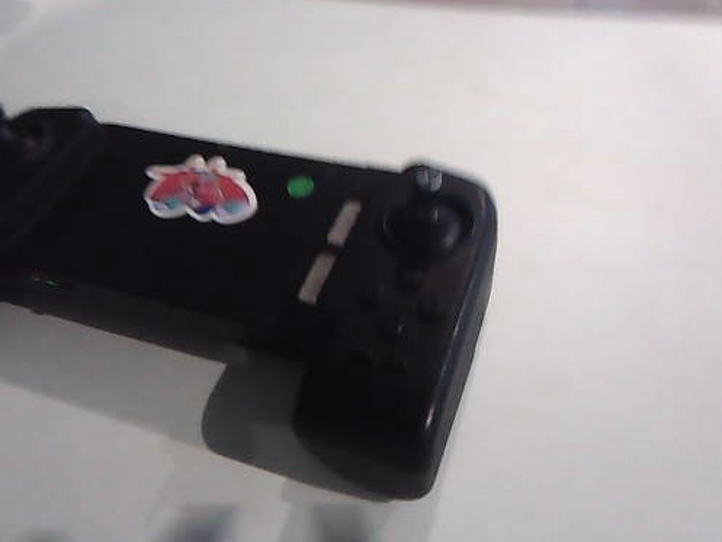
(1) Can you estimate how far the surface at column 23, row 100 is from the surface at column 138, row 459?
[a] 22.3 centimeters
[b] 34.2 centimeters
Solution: a
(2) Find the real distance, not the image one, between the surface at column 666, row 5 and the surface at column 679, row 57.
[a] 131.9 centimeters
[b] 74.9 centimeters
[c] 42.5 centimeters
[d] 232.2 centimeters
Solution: a
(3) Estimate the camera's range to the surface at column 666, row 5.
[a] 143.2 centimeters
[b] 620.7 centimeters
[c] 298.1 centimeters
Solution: a
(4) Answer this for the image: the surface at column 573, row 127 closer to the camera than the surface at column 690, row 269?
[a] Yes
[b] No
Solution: b
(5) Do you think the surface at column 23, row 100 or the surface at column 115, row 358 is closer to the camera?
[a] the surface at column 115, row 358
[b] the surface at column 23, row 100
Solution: a
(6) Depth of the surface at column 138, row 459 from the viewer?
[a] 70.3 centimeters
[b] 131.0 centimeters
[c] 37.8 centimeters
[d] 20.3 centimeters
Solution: d
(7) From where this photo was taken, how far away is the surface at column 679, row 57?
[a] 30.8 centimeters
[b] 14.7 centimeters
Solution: a
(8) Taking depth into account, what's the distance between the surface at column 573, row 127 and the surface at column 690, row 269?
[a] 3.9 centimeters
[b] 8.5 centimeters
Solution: b
